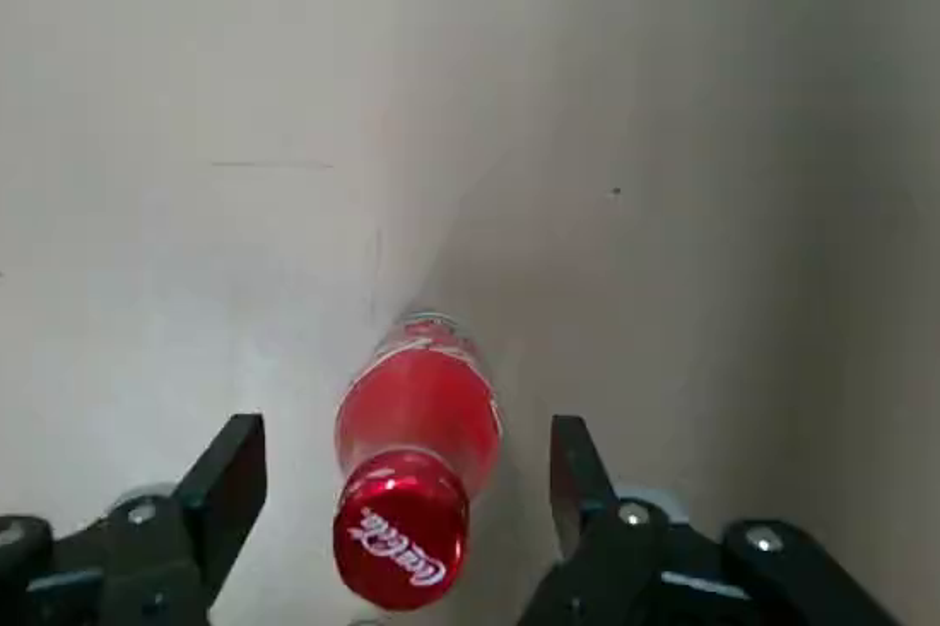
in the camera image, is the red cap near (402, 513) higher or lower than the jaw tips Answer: lower
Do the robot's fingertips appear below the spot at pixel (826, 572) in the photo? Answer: no
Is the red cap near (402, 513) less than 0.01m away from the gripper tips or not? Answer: no
